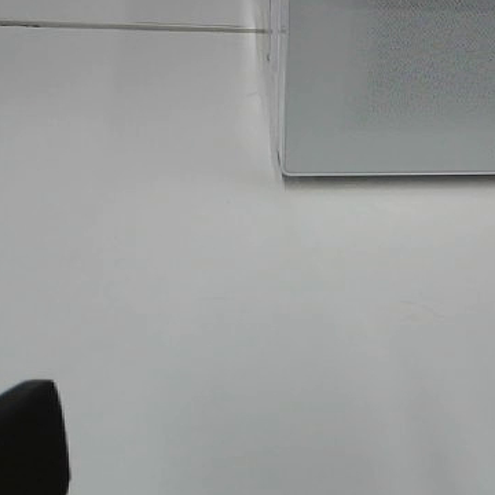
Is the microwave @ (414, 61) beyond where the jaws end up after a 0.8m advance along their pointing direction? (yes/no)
no
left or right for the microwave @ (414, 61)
Going by the photo, right.
